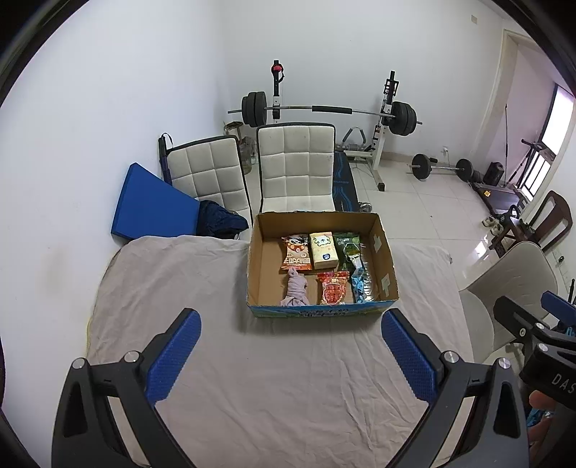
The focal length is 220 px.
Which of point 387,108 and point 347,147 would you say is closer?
point 387,108

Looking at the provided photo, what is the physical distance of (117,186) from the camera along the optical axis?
49.4 cm

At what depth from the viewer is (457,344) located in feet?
1.201

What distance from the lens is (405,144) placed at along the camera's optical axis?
174.1cm

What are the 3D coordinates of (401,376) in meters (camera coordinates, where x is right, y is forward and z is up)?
(0.225, 0.343, -0.276)

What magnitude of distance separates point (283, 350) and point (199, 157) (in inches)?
31.00

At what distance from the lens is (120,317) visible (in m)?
0.402

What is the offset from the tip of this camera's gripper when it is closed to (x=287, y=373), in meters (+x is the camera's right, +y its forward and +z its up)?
(-0.005, 0.232, -0.218)

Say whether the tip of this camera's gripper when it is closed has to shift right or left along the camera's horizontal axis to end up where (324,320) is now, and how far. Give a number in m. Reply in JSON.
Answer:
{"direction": "right", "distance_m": 0.070}

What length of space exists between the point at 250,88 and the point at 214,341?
1.724 m

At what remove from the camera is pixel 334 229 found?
580 millimetres

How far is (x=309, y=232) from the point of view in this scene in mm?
580

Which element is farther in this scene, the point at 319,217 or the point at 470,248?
the point at 470,248

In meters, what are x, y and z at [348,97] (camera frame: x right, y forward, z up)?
(0.462, 1.440, 1.133)

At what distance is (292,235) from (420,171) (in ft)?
5.751

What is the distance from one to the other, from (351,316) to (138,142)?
2.667 feet

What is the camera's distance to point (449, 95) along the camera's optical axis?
123.9 centimetres

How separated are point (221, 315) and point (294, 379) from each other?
0.663 feet

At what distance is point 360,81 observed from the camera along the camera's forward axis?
131.7 cm

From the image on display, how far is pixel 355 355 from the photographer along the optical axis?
381mm

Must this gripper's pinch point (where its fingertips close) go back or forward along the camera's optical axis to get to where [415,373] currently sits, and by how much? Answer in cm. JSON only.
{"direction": "back", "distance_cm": 5.8}

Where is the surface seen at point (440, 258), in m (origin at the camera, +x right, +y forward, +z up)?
(0.424, 0.519, -0.051)

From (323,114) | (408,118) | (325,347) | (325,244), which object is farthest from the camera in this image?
(323,114)

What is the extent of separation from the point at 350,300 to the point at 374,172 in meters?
1.557

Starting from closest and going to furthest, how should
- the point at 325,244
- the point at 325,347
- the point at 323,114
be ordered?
1. the point at 325,347
2. the point at 325,244
3. the point at 323,114

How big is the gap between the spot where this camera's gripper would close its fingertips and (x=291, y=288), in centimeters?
34.6

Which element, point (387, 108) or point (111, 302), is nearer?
point (111, 302)
